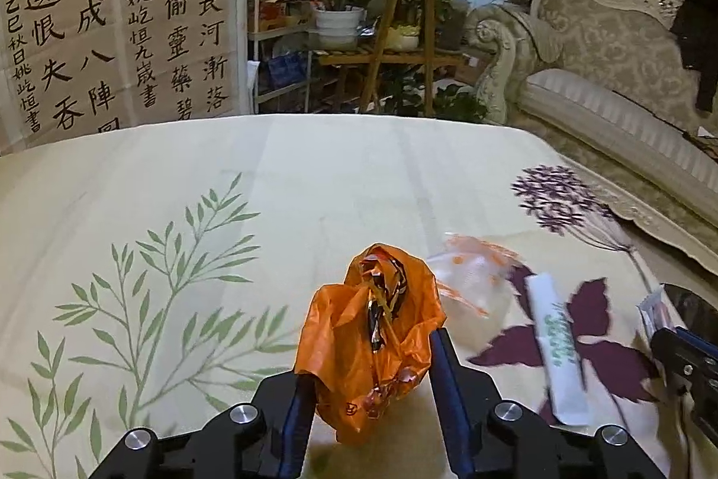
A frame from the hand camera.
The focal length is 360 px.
The orange plastic bag near (x=364, y=336) has a width of 42 millimetres.
From the lens, the orange plastic bag near (x=364, y=336) is about 105 millimetres away.
